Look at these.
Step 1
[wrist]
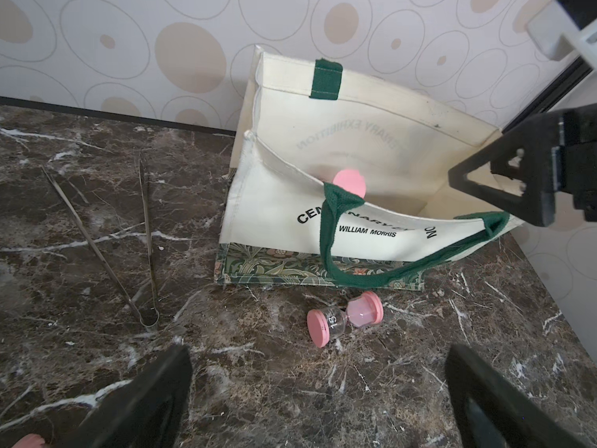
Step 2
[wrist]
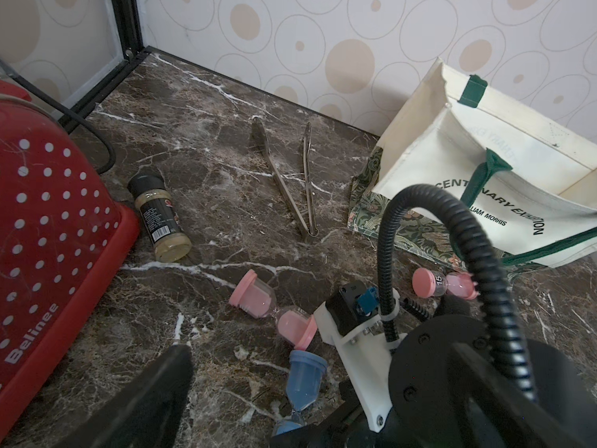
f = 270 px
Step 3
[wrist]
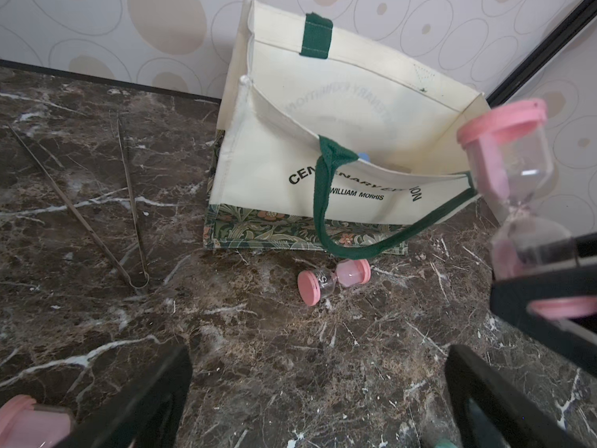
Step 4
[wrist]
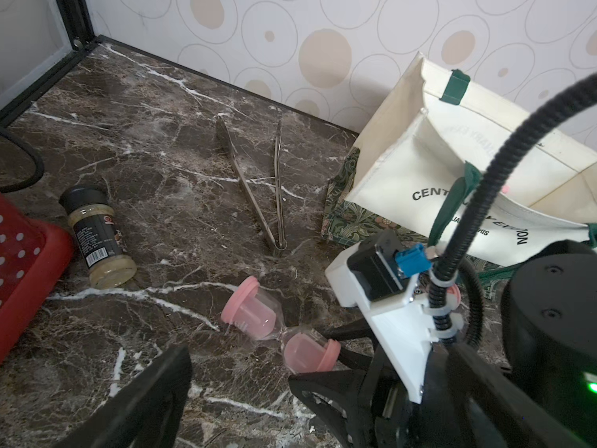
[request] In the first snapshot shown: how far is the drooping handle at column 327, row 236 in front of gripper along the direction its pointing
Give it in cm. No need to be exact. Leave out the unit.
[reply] 13
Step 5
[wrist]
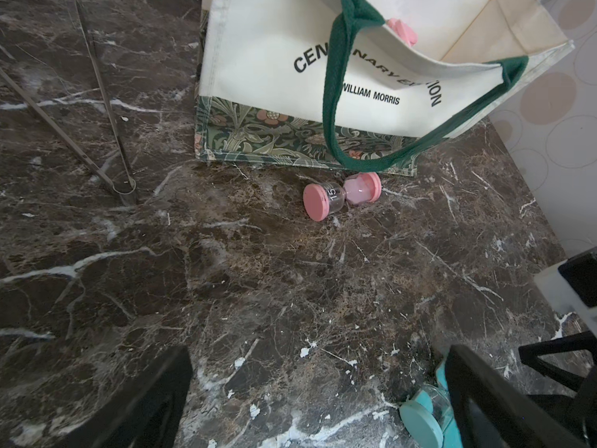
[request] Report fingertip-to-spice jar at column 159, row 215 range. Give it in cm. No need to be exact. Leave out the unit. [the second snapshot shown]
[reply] 29
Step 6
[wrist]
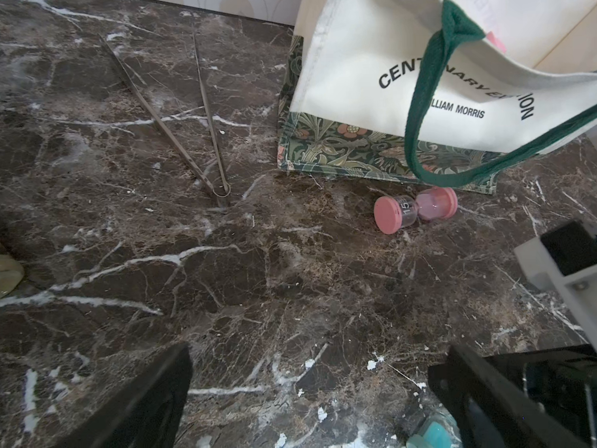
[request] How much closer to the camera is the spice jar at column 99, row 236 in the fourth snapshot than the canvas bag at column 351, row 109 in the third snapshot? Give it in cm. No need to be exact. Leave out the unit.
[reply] 12
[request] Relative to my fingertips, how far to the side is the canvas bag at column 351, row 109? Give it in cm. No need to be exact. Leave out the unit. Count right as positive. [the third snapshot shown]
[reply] +5
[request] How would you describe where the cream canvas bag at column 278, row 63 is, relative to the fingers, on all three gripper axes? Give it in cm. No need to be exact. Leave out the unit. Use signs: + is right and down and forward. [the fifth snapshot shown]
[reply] -3, -9, +20
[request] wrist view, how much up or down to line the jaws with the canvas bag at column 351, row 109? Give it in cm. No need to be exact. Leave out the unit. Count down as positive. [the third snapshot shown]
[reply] -3
